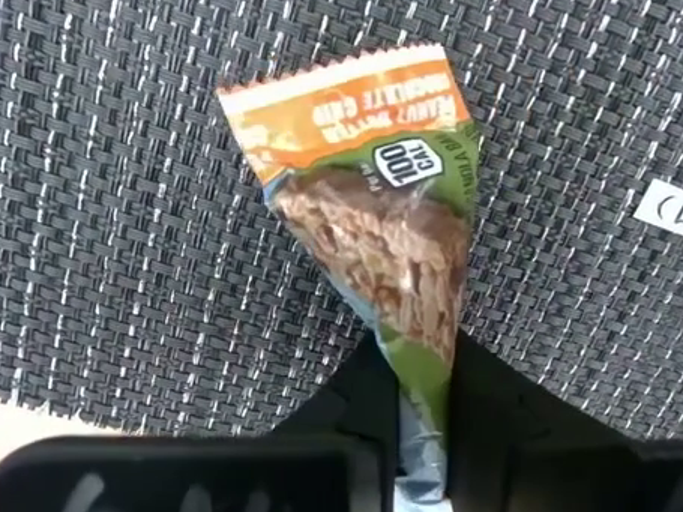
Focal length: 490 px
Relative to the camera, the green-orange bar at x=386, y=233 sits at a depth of 8.7 cm.
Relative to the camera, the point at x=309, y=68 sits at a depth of 9.3 cm.
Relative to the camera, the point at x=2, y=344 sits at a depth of 11.0 cm.
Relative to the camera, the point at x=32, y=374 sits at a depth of 11.3 cm.
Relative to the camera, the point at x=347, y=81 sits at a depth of 9.1 cm.
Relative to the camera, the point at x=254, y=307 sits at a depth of 10.9 cm.
